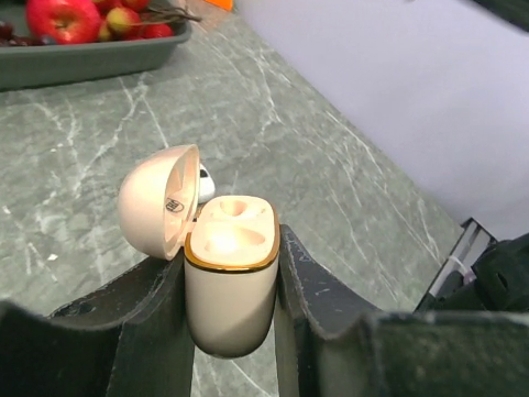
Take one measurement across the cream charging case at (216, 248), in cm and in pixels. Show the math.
Physical size ≈ 5.1 cm
Opposite edges: (154, 155), (269, 327)
Apparent size = √((269 − 154)² + (327 − 155)²) = 207 px
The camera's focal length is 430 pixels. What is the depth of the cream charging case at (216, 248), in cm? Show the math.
Depth = focal length × physical size ÷ apparent size = 430 × 5.1 ÷ 207 = 10.6 cm
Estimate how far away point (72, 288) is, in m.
0.333
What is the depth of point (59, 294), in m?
0.325
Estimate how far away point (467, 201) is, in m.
0.746
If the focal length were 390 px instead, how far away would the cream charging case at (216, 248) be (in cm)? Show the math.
Depth = focal length × physical size ÷ apparent size = 390 × 5.1 ÷ 207 = 9.6 cm
